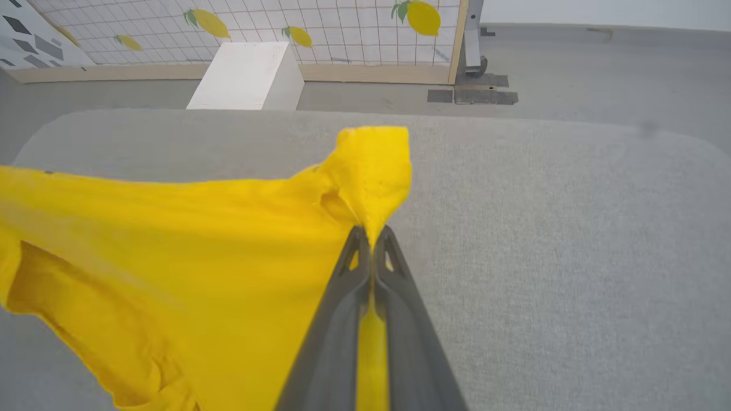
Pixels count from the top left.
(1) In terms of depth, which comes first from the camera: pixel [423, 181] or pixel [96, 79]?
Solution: pixel [423, 181]
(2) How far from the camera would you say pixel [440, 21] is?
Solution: 70.9 cm
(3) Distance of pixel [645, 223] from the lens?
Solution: 29.0 cm
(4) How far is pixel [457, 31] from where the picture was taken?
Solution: 72.5 cm
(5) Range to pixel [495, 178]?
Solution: 32.9 cm
